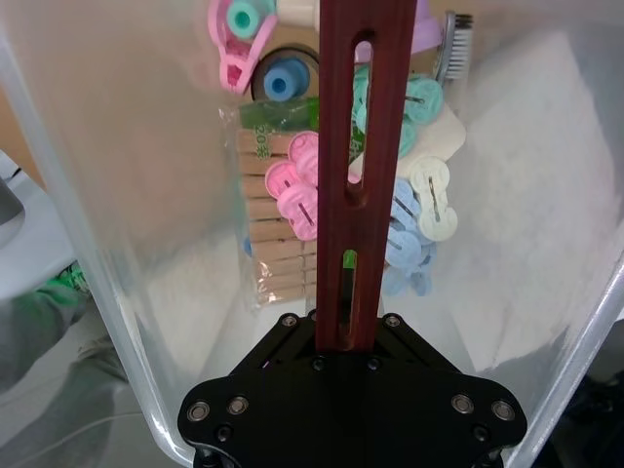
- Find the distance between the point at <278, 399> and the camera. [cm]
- 11.1 cm
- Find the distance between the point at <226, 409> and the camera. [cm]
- 10.8 cm
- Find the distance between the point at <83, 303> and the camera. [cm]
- 108.3 cm
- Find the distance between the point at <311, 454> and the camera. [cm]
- 9.6 cm
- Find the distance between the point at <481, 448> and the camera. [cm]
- 9.7 cm
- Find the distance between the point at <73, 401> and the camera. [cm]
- 96.1 cm
